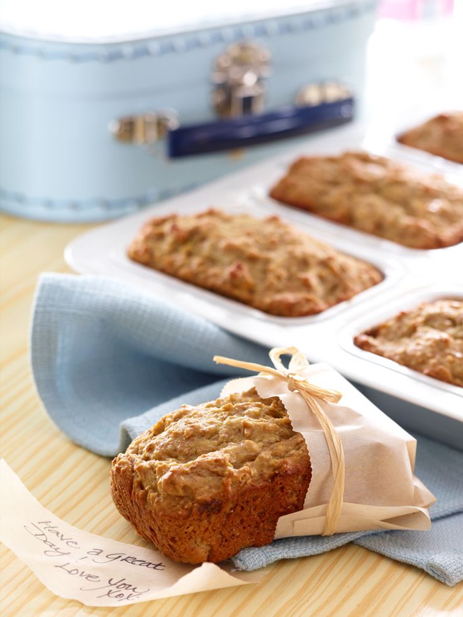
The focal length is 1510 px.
What's the minimum gripper opening that fits around the parchment paper wrapper?
about 7.2 cm

Does the dark blue handle or the raffia bow sit farther from the camera?
the dark blue handle

hey which is further back, the baked loaf in pan at [252, 260] or the parchment paper wrapper
the baked loaf in pan

what length is the dark blue handle
about 9.3 cm

Across, is the metal latch clasp at [240, 79] bigger than 6 cm? Write 1 for yes and 0 for no.
0

